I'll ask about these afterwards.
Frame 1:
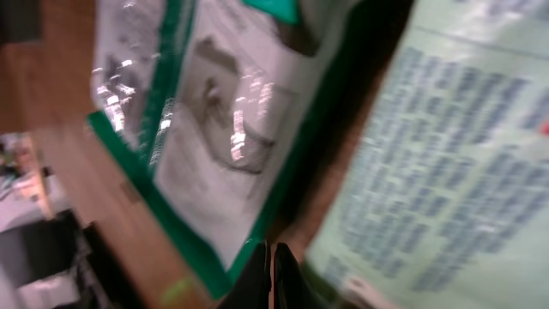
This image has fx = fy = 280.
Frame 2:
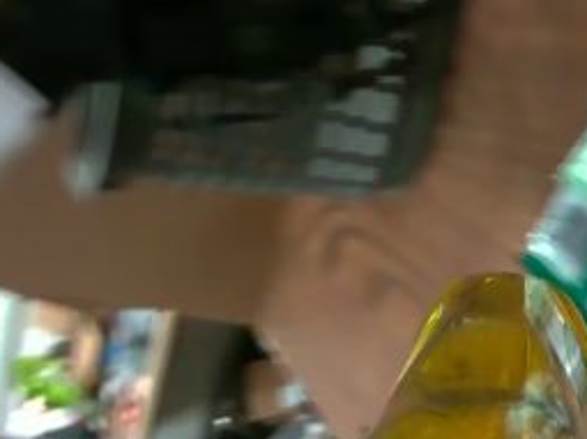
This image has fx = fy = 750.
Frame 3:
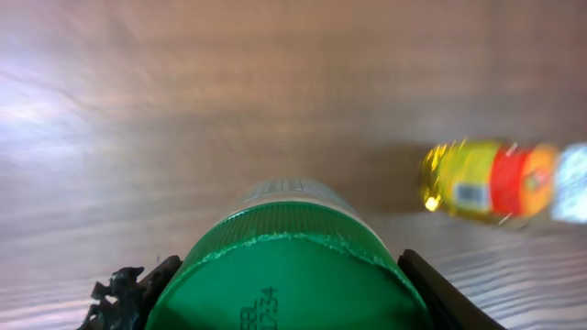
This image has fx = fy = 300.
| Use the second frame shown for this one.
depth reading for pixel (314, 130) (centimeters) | 64.2 |
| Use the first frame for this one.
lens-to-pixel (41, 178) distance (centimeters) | 162.0 |
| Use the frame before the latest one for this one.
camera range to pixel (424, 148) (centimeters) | 68.4 |
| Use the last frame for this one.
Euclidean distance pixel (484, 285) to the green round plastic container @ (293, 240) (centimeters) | 29.7 |
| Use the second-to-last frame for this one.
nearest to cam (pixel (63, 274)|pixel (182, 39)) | pixel (182, 39) |
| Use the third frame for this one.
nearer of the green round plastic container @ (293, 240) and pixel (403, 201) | green round plastic container @ (293, 240) |
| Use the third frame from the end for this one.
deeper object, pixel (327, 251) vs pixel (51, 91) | pixel (51, 91) |
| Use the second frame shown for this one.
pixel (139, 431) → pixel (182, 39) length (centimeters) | 183.1 |
